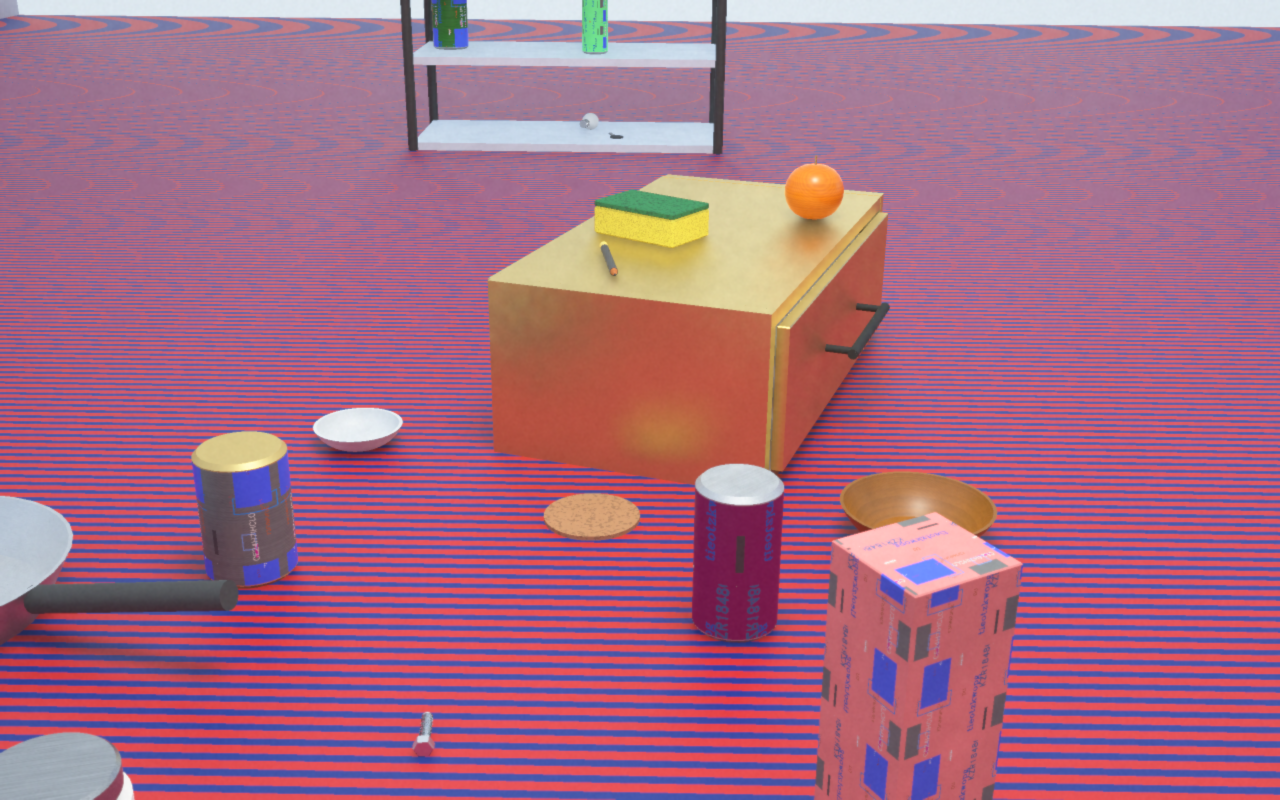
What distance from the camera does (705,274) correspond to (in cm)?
128.9

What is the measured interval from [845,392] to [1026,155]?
4.810 feet

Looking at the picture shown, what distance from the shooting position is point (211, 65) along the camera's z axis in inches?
153.25

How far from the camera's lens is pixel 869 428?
139.2 centimetres

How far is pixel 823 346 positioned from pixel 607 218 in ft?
0.885

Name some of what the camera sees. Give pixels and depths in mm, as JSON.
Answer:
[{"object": "bolt", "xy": [424, 736], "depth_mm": 872}, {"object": "can", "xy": [737, 552], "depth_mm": 971}]

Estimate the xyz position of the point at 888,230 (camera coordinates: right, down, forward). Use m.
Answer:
(0.405, -0.276, 2.162)

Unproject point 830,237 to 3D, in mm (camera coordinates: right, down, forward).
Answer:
(204, -174, 1423)

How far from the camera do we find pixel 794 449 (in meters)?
1.285

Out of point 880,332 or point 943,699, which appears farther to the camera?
point 880,332

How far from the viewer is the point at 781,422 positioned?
1232 millimetres

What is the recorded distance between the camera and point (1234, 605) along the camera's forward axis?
1.061m

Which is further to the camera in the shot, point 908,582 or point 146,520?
point 146,520

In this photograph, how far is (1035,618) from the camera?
104.0 cm

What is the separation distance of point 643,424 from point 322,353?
0.517m

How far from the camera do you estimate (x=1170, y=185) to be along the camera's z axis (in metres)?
2.491

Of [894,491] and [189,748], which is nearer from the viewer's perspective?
[189,748]

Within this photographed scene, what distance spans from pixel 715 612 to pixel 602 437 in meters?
0.323
